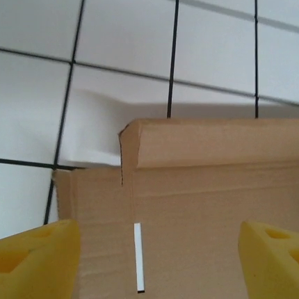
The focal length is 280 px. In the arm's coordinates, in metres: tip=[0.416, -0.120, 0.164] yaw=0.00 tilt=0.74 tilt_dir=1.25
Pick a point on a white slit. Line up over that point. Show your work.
White slit: at (138, 257)
Where the gripper would land: (108, 212)
Error right in the picture ≈ 0.028 m
Error up in the picture ≈ -0.039 m
Picture right, in the arm's axes = (cos(yaw), sin(yaw)) = (cos(0.00), sin(0.00)) = (1.000, 0.000)
Picture up, in the arm's axes = (-sin(yaw), cos(yaw)) = (0.000, 1.000)
Move = error right × picture right + error up × picture up = 0.028 × (1.000, 0.000) + (-0.039) × (0.000, 1.000) = (0.028, -0.039) m
New position = tip + move = (0.416, -0.120) + (0.028, -0.039) = (0.444, -0.159) m
Distance to move = √(0.028² + (-0.039)²) = 0.048 m
Lined up before the move (within 0.02 m)? 0.048 ≥ 0.02, so no
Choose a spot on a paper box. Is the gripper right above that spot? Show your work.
Paper box: at (247, 188)
Where the gripper would land: (108, 212)
Error right in the picture ≈ 0.139 m
Error up in the picture ≈ 0.023 m
Picture right, in the arm's axes = (cos(yaw), sin(yaw)) = (cos(0.00), sin(0.00)) = (1.000, 0.000)
Picture up, in the arm's axes = (-sin(yaw), cos(yaw)) = (0.000, 1.000)
Move = error right × picture right + error up × picture up = 0.139 × (1.000, 0.000) + 0.023 × (0.000, 1.000) = (0.139, 0.023) m
New position = tip + move = (0.416, -0.120) + (0.139, 0.023) = (0.555, -0.097) m
Distance to move = √(0.139² + 0.023²) = 0.141 m
Lined up (within 0.02 m)? 0.141 ≥ 0.02, so no
